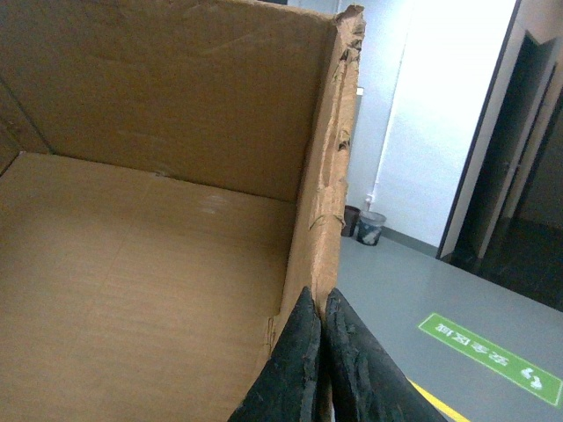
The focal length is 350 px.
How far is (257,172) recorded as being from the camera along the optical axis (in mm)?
320

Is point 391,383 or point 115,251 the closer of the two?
point 391,383

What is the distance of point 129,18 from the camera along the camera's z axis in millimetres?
225

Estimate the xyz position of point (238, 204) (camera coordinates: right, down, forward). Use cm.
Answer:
(-4.6, -1.2, 34.2)

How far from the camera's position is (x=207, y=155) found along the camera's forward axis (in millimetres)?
313

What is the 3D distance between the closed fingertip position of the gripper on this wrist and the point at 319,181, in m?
0.051

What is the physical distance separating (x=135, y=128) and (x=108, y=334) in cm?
16.9

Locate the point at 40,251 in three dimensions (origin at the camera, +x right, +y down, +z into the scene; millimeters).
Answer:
(-207, 29, 297)

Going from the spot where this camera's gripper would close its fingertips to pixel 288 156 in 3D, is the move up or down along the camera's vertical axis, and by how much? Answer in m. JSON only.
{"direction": "up", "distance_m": 0.074}

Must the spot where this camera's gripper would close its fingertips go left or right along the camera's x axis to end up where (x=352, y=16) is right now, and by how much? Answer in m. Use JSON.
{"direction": "right", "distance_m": 0.026}

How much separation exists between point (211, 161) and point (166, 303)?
0.421 ft

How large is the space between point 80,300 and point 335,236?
0.811 ft

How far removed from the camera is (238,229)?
1.073 ft

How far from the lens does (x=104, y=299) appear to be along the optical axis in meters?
0.277

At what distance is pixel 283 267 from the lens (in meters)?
0.307

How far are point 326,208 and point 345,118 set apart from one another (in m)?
0.048

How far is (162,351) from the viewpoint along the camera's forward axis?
0.844 ft

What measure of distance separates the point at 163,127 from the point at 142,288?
13.4 centimetres

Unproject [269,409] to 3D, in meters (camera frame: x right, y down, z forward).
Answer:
(-0.003, 0.033, 0.061)

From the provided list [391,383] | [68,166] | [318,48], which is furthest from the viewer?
[68,166]

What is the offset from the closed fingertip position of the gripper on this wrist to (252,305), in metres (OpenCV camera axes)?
(-0.037, 0.048, 0.184)

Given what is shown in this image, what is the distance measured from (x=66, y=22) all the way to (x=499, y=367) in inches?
95.61

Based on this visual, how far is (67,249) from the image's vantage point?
30.0 cm

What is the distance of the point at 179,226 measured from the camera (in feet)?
1.065

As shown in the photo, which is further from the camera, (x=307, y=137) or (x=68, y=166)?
(x=68, y=166)

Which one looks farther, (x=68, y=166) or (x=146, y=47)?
(x=68, y=166)

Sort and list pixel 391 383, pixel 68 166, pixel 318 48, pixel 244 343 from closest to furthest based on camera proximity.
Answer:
pixel 391 383
pixel 318 48
pixel 244 343
pixel 68 166
